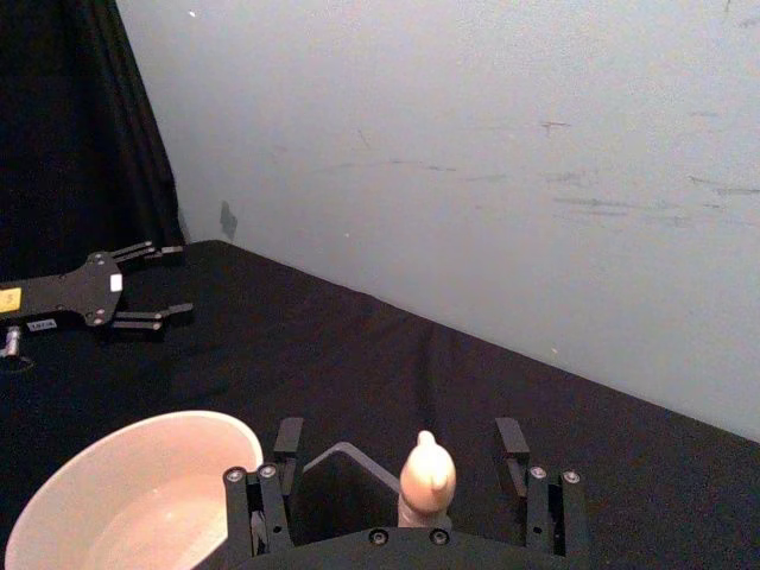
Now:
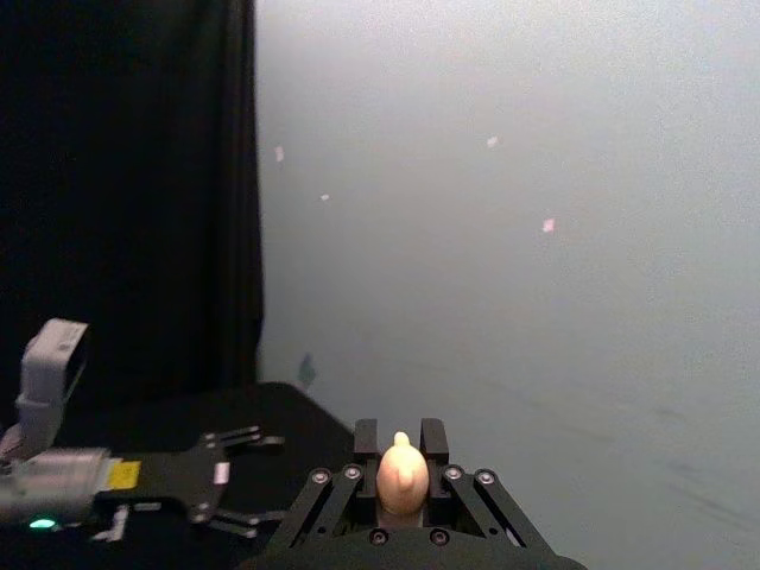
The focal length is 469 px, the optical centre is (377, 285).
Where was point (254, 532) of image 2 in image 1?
[160, 324]
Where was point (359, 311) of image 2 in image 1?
[258, 135]
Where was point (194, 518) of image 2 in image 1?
[92, 322]
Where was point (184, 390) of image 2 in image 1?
hidden
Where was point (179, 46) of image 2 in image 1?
out of view
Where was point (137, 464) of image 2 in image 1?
[18, 290]
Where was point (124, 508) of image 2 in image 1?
[14, 329]
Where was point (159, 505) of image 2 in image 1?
[53, 321]
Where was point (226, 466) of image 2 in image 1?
[119, 276]
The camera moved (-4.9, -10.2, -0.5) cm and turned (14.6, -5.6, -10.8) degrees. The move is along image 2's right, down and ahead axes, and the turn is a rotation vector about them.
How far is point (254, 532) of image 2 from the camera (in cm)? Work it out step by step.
Match in image 1: (160, 324)
Lens distortion: small
Corrected for the turn = (160, 324) rotated by (-14.6, 5.6, 10.8) degrees = (191, 406)
Disparity in y = 406 - 532 = -126 px
Pixels from centre = 406 - 285 = 121 px
Depth = (focal length · move down - pixels from centre · move ahead) / disparity = (469 · (-10.2) - 121 · (-0.5)) / (-126) = (-4783.8 - (-60.5)) / (-126) = -4723.3 / (-126) = 37.5 cm
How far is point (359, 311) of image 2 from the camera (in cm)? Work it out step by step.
Match in image 1: (258, 135)
Lens distortion: small
Corrected for the turn = (258, 135) rotated by (-14.6, 5.6, 10.8) degrees = (328, 246)
Disparity in y = 246 - 311 = -65 px
Pixels from centre = 246 - 285 = -39 px
Depth = (focal length · move down - pixels from centre · move ahead) / disparity = (469 · (-10.2) - (-39) · (-0.5)) / (-65) = (-4783.8 - 19.5) / (-65) = -4803.3 / (-65) = 73.9 cm
